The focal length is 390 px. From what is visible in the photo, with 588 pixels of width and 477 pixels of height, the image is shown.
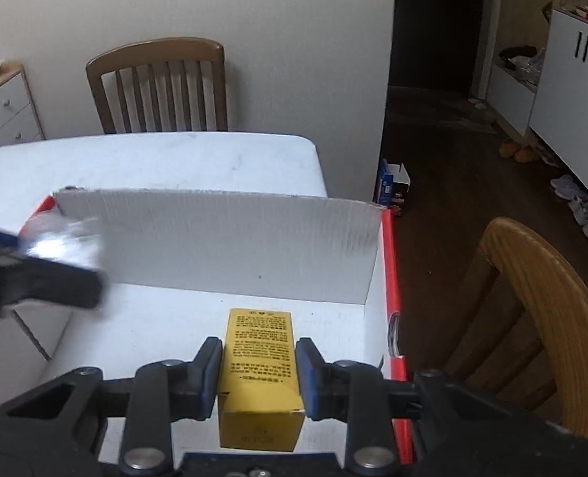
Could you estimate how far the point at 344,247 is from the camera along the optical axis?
0.301 metres

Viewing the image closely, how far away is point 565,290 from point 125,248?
43.2cm

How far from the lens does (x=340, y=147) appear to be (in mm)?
1393

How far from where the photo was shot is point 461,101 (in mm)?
2628

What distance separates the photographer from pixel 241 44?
1125 millimetres

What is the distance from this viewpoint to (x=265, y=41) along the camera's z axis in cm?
112.3

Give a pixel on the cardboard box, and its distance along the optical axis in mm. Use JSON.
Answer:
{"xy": [217, 234], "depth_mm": 306}

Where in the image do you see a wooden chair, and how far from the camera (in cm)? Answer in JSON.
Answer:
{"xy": [160, 82], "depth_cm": 115.4}

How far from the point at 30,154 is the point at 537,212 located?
2090mm

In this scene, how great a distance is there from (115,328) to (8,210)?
31.5 cm

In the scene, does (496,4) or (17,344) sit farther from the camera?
(496,4)

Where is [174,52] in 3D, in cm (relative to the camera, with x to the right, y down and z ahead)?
(-35.2, -57.4, 105.4)

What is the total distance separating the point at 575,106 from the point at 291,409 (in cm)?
224.7

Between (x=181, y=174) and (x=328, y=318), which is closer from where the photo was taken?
(x=328, y=318)

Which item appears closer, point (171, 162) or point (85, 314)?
point (85, 314)

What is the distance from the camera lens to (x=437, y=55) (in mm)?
2543

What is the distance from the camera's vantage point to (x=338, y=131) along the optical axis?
1.348 m

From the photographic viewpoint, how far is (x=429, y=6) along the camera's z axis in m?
2.303

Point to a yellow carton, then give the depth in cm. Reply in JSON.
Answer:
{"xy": [262, 369], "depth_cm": 12.4}

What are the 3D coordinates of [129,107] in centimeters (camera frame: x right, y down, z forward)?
(-54.6, -45.3, 118.4)
